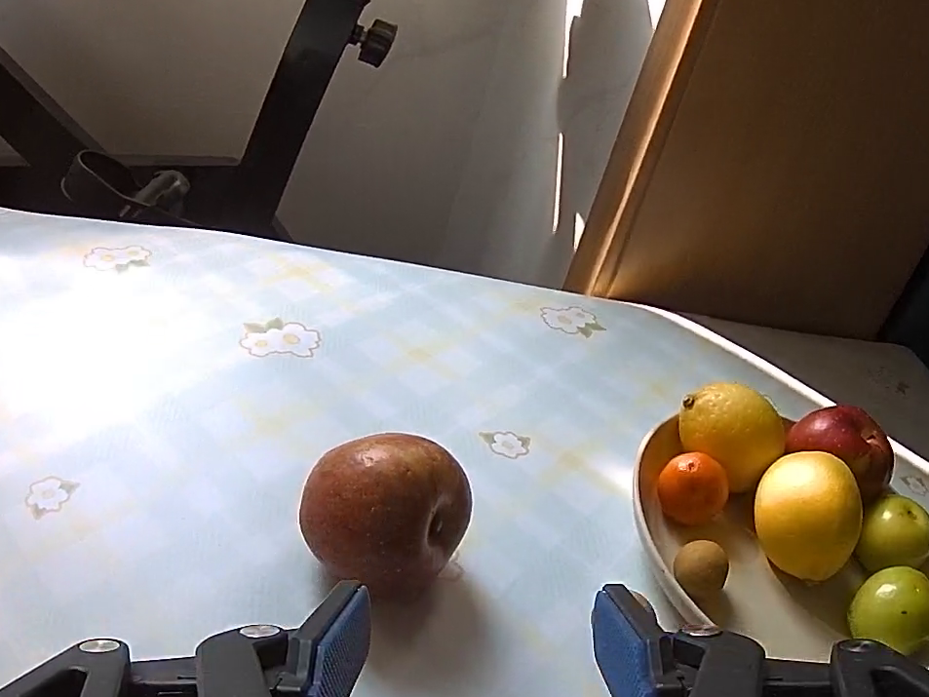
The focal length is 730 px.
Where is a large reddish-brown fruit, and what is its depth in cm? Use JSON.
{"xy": [385, 503], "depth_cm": 25.3}
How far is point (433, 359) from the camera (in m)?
0.41
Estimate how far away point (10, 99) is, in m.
0.62
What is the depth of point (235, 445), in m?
0.32
